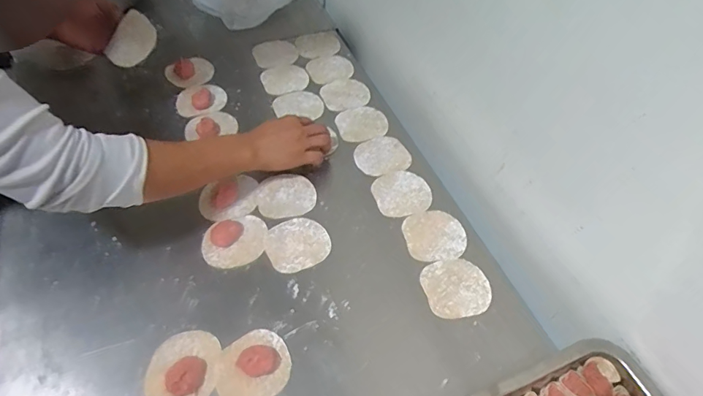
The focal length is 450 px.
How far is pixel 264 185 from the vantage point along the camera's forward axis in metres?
0.660

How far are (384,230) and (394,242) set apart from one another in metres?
0.024

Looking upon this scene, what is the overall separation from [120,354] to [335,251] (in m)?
0.279

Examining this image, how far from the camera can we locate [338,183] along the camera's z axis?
673mm

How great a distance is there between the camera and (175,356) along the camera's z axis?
1.680 feet

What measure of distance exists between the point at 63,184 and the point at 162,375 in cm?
22.7

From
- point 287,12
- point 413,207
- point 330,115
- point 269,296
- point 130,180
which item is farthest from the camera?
point 287,12

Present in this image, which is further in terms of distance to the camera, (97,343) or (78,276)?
(78,276)

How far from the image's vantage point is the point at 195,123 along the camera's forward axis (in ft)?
2.406

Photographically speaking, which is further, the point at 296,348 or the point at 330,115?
the point at 330,115

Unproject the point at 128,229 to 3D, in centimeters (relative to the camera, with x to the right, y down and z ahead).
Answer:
(-32.9, 4.7, 66.7)

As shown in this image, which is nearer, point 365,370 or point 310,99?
point 365,370

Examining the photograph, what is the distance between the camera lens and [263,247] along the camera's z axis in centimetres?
60.3

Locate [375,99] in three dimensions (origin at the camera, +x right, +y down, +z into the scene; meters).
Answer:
(0.043, -0.172, 0.787)

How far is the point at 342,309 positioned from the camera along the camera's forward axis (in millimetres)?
551

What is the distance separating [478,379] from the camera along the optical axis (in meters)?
0.507

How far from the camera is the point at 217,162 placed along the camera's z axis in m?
0.586

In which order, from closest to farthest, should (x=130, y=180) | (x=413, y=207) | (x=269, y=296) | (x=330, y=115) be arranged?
(x=130, y=180), (x=269, y=296), (x=413, y=207), (x=330, y=115)

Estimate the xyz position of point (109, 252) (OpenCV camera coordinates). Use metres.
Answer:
(-0.321, 0.072, 0.599)

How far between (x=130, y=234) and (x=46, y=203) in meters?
0.214

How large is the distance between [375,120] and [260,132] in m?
0.216

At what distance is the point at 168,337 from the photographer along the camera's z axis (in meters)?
0.524

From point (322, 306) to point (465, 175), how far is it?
294mm
